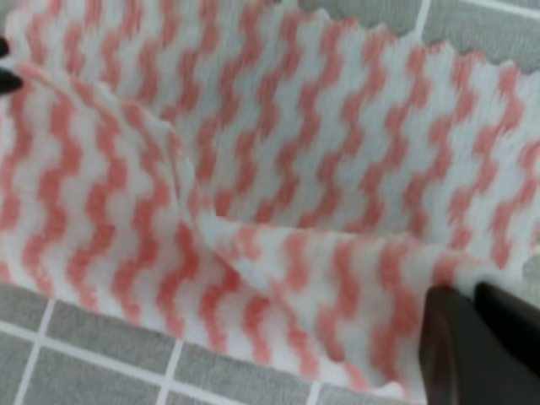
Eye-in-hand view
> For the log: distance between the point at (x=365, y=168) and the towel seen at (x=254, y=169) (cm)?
3.9 cm.
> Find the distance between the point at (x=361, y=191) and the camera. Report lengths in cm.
18.0 cm.
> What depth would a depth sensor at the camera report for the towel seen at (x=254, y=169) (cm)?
18.3 cm.
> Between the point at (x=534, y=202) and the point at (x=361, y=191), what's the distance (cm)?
5.8 cm.
